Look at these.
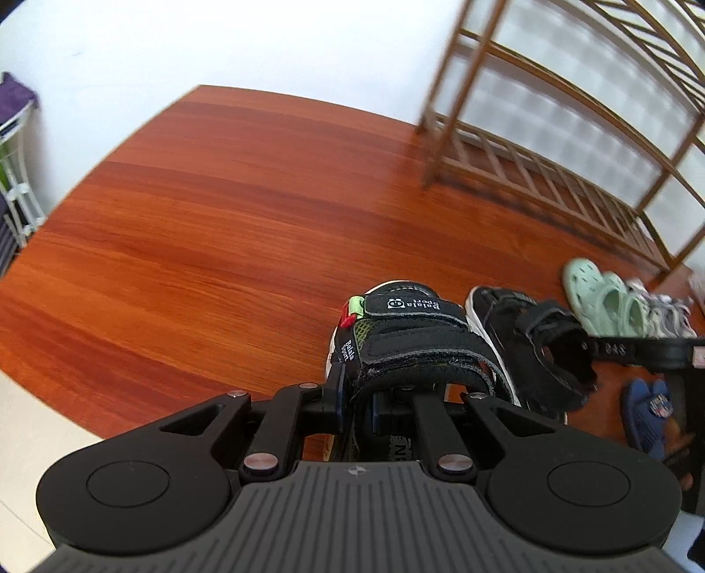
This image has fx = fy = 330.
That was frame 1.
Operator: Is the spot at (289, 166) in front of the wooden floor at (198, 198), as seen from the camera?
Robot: No
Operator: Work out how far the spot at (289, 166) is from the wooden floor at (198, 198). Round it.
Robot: 14 centimetres
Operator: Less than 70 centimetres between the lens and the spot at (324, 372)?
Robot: Yes
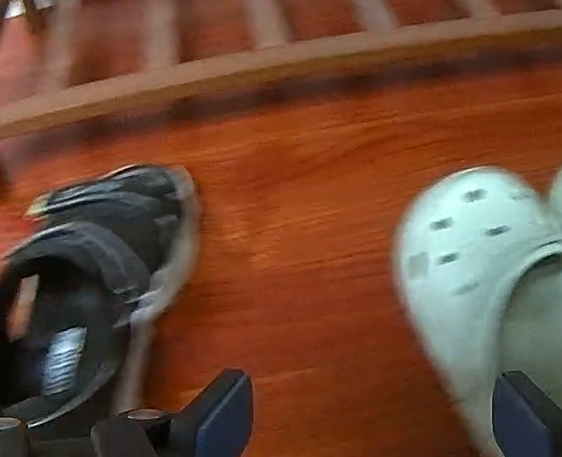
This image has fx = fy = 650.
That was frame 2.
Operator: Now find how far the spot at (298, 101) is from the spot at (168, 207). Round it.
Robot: 14 centimetres
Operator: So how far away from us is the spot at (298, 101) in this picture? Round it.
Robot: 43 centimetres
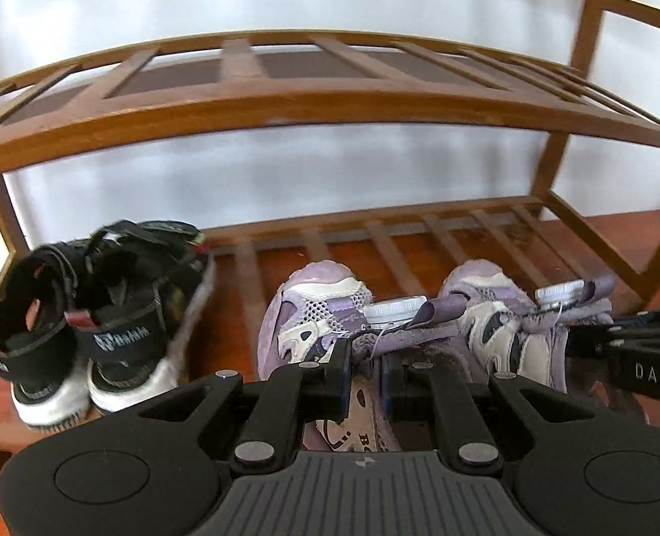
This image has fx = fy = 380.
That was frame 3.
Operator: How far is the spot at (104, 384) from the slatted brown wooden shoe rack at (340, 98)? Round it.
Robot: 23 centimetres
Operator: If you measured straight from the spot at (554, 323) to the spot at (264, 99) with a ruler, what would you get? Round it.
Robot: 18 centimetres
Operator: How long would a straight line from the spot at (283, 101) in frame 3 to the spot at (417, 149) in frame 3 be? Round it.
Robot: 33 centimetres
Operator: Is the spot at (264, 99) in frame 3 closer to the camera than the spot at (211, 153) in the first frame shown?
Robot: Yes
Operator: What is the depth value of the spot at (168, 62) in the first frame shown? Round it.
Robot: 54 centimetres
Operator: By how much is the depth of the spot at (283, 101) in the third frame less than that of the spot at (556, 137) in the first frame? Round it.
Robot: 49 centimetres
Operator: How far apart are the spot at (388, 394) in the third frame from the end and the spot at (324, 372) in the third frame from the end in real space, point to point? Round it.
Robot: 19 centimetres
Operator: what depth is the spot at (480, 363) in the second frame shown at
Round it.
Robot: 24 centimetres
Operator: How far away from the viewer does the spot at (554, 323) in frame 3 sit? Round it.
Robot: 18 centimetres
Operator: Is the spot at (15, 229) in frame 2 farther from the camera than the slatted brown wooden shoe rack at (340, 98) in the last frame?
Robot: Yes
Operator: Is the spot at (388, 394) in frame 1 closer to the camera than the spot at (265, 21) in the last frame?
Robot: Yes
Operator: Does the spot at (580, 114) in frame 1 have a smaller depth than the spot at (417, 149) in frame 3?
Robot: No
